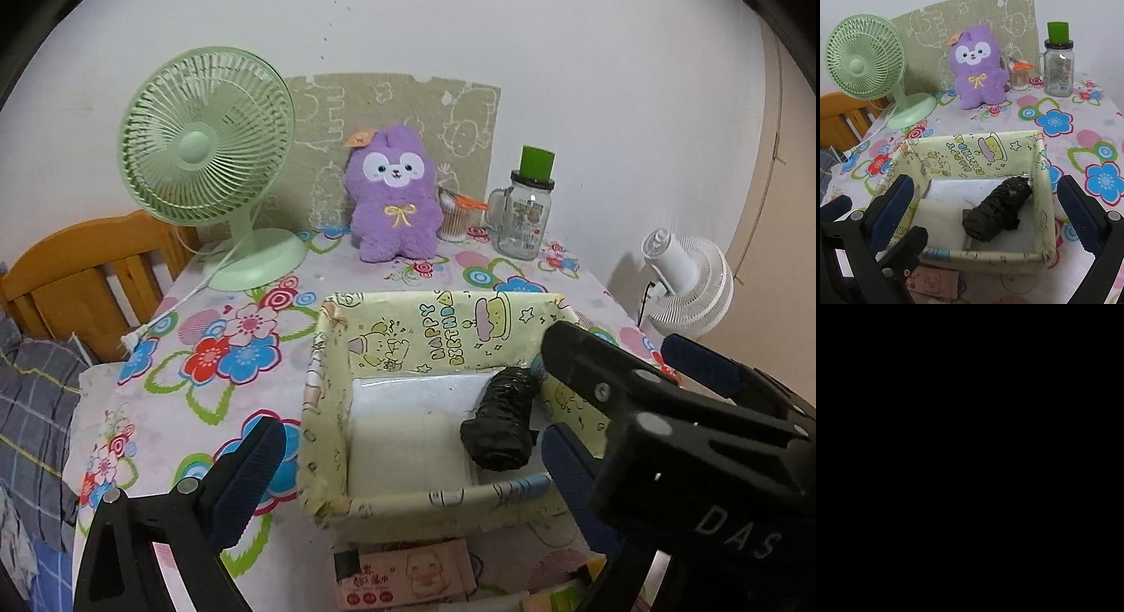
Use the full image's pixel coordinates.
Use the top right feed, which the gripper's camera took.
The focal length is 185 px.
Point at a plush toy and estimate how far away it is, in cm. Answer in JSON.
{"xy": [977, 70], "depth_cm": 43.4}
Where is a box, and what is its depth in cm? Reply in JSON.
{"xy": [1042, 160], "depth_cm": 18.2}
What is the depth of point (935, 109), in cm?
51.5
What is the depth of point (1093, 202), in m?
0.077
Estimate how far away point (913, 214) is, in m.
0.232
